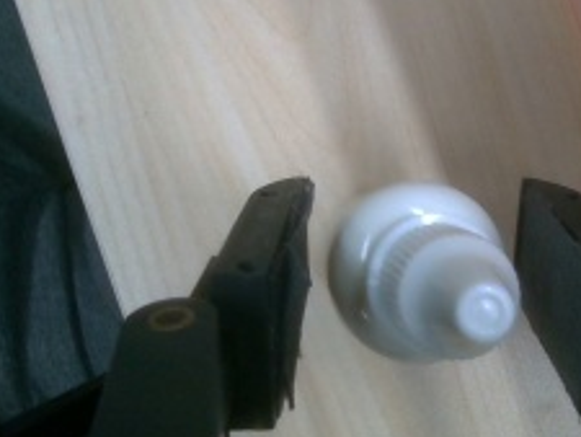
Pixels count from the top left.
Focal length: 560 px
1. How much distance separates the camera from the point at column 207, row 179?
~140 millimetres
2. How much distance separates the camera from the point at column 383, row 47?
~137 millimetres
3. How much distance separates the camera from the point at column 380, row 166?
~139 millimetres
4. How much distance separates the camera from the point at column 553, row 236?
~82 millimetres
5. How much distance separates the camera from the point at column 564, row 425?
~141 millimetres
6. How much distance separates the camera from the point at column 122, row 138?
~141 millimetres
